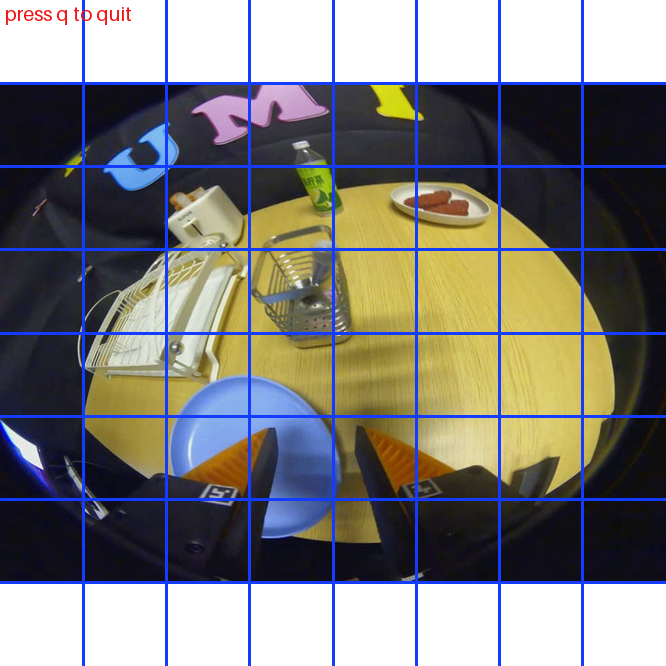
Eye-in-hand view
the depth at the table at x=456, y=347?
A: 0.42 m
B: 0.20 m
B

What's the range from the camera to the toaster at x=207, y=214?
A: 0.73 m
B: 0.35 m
B

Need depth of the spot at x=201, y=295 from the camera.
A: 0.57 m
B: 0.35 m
B

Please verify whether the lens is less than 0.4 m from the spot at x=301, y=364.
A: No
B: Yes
B

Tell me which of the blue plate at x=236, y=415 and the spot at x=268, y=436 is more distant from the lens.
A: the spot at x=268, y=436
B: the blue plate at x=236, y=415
B

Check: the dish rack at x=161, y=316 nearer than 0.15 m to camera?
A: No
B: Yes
A

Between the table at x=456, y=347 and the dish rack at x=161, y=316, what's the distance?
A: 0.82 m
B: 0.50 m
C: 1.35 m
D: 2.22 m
B

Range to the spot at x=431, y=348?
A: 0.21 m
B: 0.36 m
A

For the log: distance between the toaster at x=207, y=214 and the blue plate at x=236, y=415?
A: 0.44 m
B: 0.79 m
A

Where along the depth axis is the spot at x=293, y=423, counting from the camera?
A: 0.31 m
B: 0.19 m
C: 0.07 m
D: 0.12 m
B

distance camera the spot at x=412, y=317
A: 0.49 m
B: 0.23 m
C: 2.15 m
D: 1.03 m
B

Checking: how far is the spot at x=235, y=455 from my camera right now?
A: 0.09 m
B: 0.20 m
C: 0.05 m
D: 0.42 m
A

